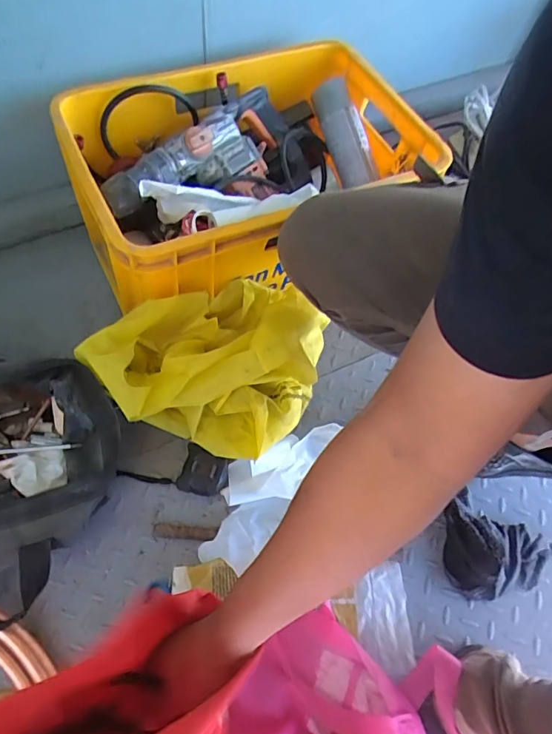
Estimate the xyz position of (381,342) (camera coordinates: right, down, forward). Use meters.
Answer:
(0.126, -0.027, 0.570)

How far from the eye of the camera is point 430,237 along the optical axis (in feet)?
1.72

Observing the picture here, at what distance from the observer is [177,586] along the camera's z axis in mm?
576

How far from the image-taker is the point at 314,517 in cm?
37.0

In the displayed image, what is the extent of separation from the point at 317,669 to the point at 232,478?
0.26 metres

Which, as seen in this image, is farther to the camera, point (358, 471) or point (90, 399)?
point (90, 399)

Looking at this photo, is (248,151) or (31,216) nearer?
(248,151)

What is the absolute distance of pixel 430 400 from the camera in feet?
1.00

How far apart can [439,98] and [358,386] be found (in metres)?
0.73

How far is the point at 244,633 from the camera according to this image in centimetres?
39.0

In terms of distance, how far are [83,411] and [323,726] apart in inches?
18.26

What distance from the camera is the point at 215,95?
77.5 centimetres

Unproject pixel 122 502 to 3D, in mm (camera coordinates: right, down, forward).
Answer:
(-219, 194, 639)

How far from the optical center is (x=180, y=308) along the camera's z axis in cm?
62.5

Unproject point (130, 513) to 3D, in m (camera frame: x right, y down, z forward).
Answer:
(-0.207, 0.209, 0.634)

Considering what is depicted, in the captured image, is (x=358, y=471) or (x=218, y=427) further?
(x=218, y=427)

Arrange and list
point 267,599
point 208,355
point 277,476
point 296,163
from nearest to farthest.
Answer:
1. point 267,599
2. point 208,355
3. point 277,476
4. point 296,163

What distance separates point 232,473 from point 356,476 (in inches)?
13.70

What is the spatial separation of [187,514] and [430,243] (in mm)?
464

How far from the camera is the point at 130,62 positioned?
35.57 inches

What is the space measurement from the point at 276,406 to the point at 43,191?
57.7cm

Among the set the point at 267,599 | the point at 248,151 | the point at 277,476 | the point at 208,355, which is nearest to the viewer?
the point at 267,599

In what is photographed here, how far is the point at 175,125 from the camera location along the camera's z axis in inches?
30.72
